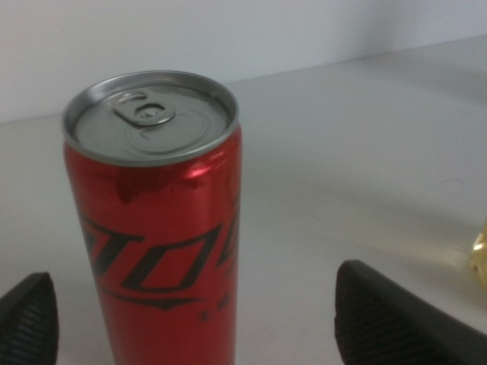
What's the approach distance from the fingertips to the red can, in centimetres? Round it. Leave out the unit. 2
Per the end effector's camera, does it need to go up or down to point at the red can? up
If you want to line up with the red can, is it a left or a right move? left
